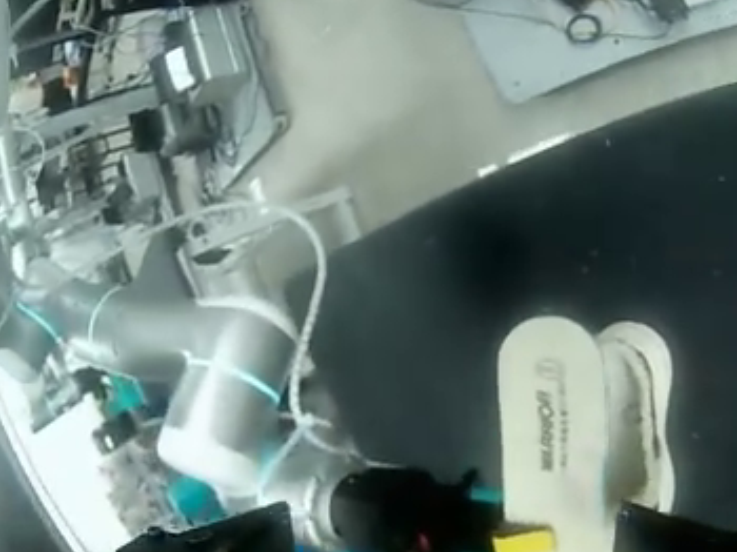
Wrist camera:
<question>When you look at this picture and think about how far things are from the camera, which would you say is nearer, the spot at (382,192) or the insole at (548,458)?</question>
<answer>The insole at (548,458).</answer>
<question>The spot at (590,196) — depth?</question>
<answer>34.6 centimetres.</answer>
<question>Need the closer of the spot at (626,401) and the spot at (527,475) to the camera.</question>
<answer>The spot at (527,475).</answer>
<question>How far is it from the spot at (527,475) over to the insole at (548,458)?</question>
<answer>2.1 centimetres.</answer>
